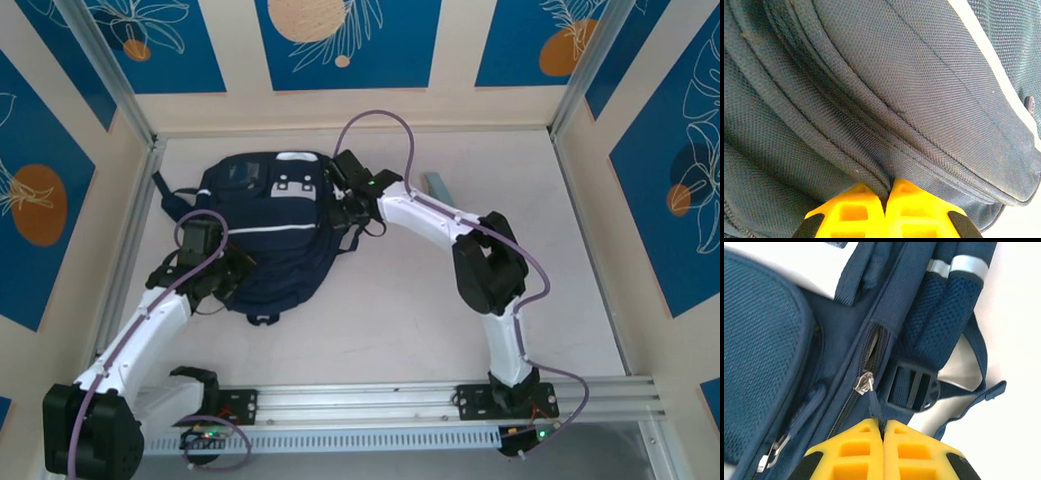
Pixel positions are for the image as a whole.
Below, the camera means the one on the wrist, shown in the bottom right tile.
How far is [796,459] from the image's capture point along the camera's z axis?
0.370ft

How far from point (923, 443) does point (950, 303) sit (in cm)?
9.7

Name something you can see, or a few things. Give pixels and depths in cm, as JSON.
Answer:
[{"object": "zipper", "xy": [878, 343], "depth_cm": 11.8}, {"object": "metal slider", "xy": [863, 383], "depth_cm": 11.6}, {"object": "strap buckle", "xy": [914, 388], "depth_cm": 12.7}]

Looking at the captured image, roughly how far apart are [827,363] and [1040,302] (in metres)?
0.18

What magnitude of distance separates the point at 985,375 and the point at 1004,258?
0.10 m

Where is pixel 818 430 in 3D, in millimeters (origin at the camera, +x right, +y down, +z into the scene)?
(-37, 41, 114)

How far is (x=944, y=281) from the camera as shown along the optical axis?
137 millimetres

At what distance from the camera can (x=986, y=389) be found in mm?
169

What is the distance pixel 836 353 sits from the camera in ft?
0.38

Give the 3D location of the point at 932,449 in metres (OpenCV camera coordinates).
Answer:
(0.017, 0.030, 0.065)

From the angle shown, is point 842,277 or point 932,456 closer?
point 932,456

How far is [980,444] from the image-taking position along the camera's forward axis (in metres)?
0.17

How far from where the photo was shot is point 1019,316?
0.547 ft

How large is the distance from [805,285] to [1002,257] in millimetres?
169

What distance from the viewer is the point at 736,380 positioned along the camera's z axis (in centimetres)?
10.3

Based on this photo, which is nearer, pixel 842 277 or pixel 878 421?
pixel 878 421

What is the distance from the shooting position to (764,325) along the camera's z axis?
0.10 m

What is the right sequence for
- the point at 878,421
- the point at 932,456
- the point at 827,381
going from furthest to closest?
the point at 827,381
the point at 878,421
the point at 932,456
